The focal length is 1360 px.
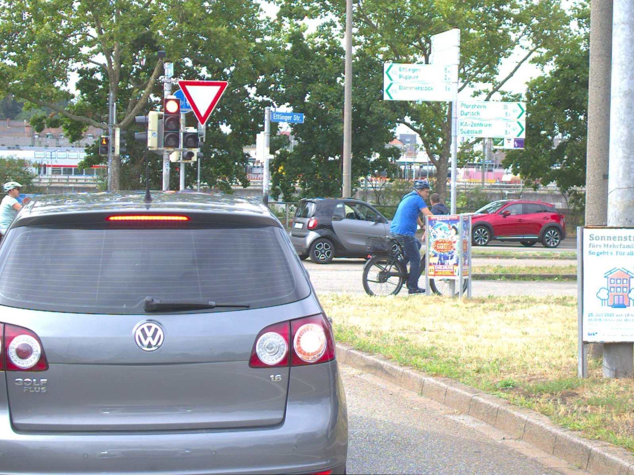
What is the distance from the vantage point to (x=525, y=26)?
150 ft

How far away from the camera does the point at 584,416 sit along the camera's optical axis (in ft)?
28.9

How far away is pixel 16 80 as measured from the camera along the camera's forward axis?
42561mm

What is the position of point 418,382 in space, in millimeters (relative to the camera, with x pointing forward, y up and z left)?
(10813, -1148, -808)

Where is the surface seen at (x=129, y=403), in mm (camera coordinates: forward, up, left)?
(5284, -642, 728)

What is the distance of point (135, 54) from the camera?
1808 inches

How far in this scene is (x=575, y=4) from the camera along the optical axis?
4985cm

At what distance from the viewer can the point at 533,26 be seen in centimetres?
4626

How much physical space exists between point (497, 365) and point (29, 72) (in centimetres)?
3336

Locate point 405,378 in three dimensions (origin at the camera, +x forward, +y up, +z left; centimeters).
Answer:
(1117, -115, -73)

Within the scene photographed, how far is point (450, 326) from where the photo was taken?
15.0 m

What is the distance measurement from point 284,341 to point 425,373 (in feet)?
18.2

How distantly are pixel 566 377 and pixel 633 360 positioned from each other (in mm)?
520

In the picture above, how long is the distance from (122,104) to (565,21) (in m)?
15.3

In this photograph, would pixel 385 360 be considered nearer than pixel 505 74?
Yes

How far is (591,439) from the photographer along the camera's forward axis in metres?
7.99

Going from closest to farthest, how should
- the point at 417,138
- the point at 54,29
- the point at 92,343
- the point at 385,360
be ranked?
the point at 92,343 → the point at 385,360 → the point at 54,29 → the point at 417,138

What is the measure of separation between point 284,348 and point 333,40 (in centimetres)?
4534

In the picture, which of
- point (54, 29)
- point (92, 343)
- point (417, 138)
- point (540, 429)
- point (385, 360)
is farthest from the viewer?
point (417, 138)

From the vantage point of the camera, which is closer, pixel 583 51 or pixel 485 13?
pixel 485 13

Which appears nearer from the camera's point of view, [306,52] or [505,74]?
[306,52]

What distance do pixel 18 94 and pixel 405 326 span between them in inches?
1182

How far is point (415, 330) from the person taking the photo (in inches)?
568
